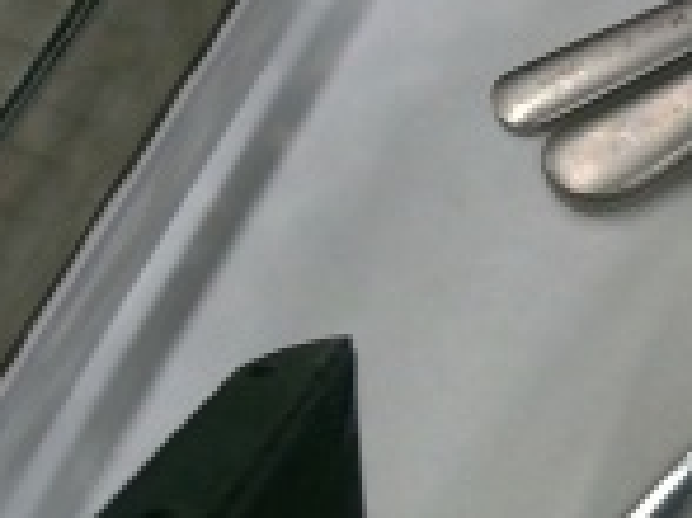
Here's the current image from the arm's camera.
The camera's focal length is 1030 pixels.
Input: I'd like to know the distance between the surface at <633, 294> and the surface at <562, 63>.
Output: approx. 4.6 cm
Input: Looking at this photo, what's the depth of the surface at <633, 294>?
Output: approx. 16.2 cm
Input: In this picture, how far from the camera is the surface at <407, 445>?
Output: approx. 16.3 cm
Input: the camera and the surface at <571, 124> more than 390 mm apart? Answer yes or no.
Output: no
